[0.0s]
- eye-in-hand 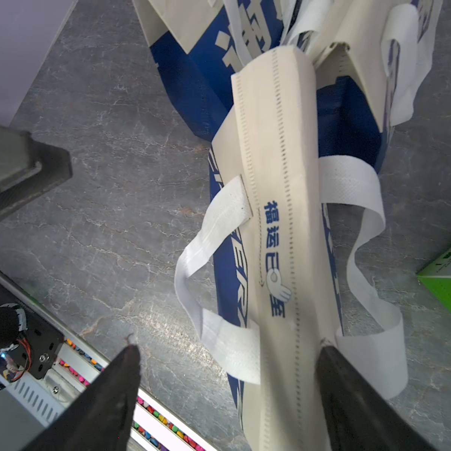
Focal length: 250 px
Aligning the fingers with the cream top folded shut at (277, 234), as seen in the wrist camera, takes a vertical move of 1.2 in up.
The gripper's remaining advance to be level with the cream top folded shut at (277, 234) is 1.4 in.
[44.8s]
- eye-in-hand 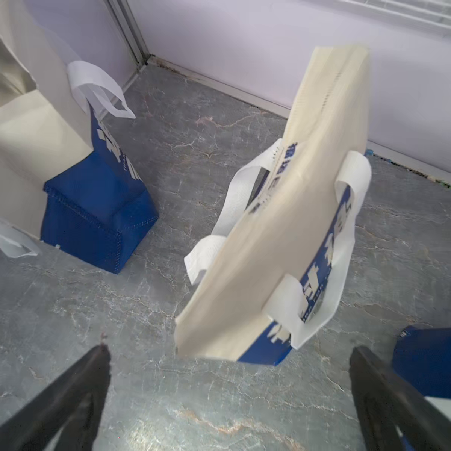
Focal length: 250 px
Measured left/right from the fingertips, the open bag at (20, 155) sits 7.1 in to the left.
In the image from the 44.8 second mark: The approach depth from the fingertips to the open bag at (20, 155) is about 6.1 in.
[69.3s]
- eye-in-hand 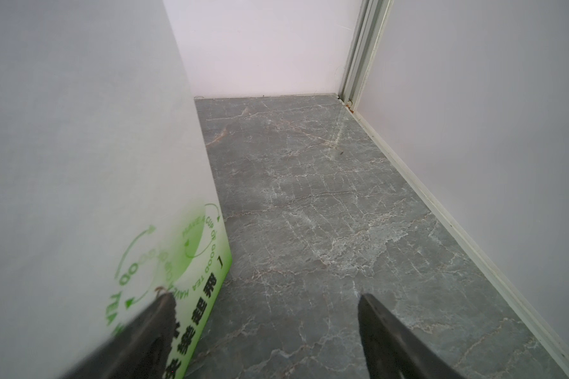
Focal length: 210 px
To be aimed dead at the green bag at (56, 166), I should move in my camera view up.
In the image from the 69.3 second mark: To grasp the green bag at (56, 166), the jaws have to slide left.
